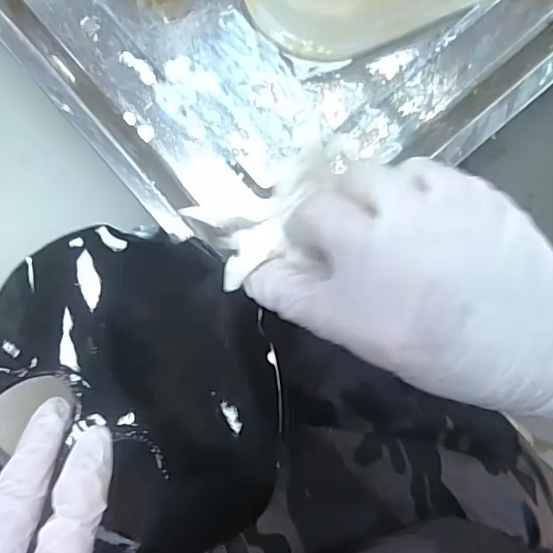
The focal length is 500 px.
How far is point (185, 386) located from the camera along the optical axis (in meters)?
0.279

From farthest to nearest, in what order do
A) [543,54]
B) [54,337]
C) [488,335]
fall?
1. [543,54]
2. [54,337]
3. [488,335]

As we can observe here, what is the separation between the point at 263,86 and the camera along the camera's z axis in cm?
27.7

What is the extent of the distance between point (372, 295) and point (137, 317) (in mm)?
149

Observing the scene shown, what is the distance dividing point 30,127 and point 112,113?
0.157 feet

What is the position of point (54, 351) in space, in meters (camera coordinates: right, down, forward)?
(-0.112, 0.038, 0.239)

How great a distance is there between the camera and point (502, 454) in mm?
398

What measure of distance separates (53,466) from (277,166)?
0.618 feet

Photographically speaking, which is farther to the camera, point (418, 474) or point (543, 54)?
point (418, 474)

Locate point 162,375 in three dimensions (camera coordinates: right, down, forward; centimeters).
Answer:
(-6.6, 5.7, 27.8)

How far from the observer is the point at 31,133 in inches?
10.64

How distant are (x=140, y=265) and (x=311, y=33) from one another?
0.153 meters

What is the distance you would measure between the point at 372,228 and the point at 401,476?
221mm

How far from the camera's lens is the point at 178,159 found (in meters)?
0.284

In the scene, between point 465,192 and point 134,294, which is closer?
point 465,192

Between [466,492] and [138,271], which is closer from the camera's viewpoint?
[138,271]

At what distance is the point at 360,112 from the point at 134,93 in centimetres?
12.8

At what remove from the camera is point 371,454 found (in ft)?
1.125

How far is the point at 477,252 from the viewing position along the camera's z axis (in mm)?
187

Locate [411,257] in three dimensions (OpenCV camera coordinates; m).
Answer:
(0.046, -0.007, 0.182)

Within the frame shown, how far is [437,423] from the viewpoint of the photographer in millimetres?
379

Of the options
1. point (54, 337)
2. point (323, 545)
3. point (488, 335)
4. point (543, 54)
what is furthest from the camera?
point (323, 545)

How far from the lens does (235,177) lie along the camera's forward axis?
0.281m
